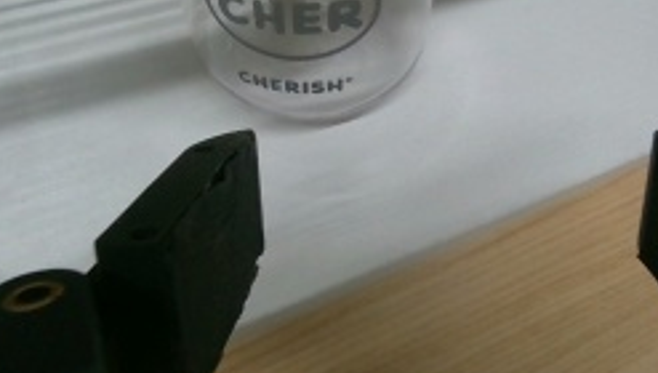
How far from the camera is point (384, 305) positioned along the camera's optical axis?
0.534ft

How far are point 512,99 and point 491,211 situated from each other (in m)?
0.04

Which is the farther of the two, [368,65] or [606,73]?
[606,73]

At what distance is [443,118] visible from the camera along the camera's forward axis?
0.17m

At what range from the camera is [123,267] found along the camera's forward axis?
0.232 feet

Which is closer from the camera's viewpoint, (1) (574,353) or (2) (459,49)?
(1) (574,353)

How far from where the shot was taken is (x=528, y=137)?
0.17 metres

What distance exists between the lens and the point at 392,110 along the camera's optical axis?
177mm

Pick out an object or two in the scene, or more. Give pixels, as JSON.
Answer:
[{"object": "clear glass cup", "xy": [294, 3]}]

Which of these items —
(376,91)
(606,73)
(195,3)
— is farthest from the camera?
(606,73)

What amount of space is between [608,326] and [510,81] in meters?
0.08

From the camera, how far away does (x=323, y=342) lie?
15.8cm

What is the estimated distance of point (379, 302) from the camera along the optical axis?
0.535 feet

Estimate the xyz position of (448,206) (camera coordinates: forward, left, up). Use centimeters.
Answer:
(16.0, -3.4, -0.5)

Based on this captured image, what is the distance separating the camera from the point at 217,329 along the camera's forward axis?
84 millimetres

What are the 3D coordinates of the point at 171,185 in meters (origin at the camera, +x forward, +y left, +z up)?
(0.082, 0.021, 0.000)

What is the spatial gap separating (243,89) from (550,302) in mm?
105

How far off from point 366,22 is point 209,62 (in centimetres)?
5.0
